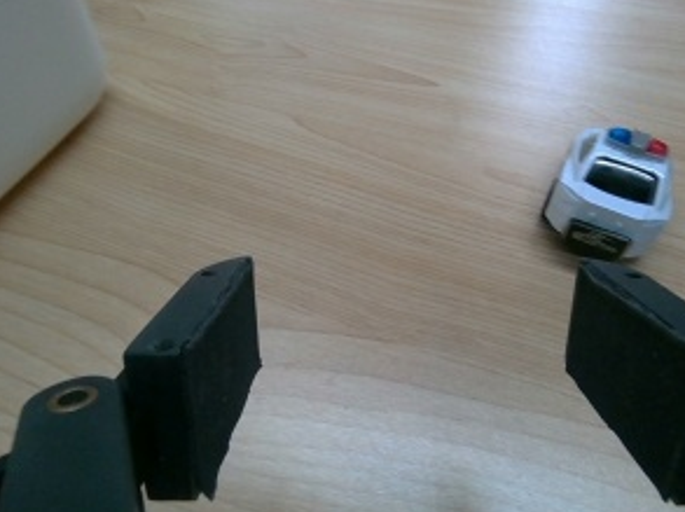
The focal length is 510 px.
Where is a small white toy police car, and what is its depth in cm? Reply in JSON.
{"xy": [609, 204], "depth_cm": 17.4}
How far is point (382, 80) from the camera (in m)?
0.258
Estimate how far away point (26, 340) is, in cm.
16.8
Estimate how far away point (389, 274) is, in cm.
18.7
